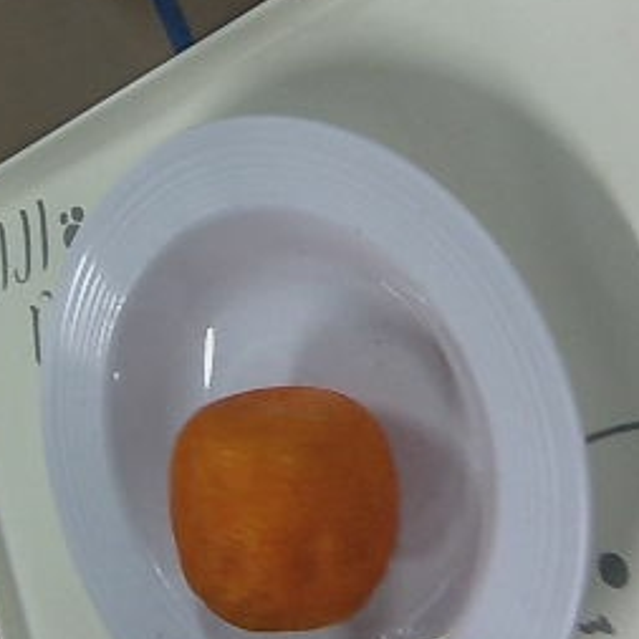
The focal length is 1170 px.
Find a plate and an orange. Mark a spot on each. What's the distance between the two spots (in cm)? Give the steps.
Plate: pixel (274, 248), depth: about 41.3 cm
Orange: pixel (284, 478), depth: about 33.9 cm
Offset across the image: about 6.5 cm
Depth offset = 41.3 - 33.9 = 7.4 cm
Straight-line distance = sqrt(offset across the image^2 + depth offset^2) = sqrt(6.5^2 + 7.4^2) = 9.8 cm
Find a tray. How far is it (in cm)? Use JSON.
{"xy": [531, 36], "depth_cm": 34.8}
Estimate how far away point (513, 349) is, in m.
0.36
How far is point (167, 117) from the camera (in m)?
0.44
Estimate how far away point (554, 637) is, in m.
0.35
